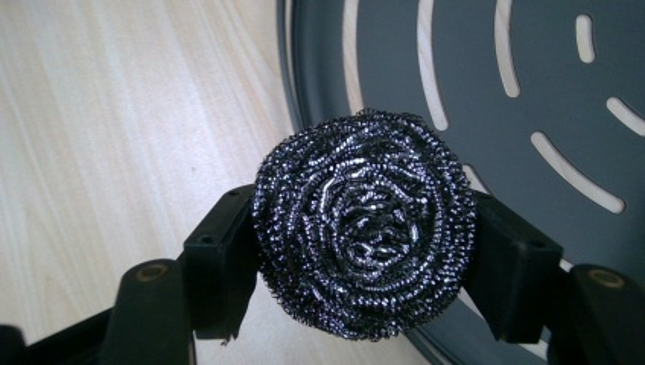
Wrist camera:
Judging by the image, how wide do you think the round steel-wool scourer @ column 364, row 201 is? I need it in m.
Best guess: 0.045 meters.

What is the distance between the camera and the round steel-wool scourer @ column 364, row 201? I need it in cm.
Depth: 6.3 centimeters.

